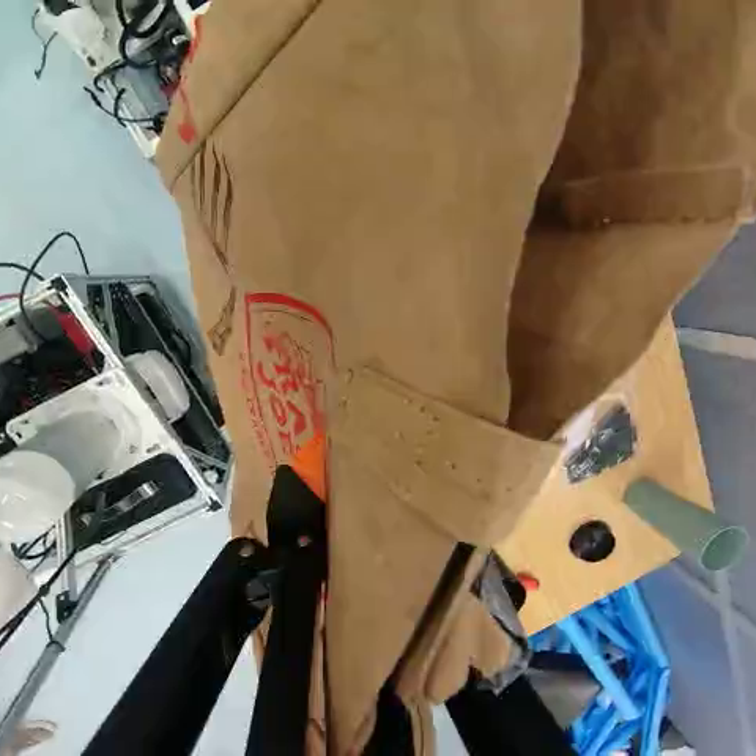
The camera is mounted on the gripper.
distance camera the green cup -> 64.9cm
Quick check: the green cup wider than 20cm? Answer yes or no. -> no
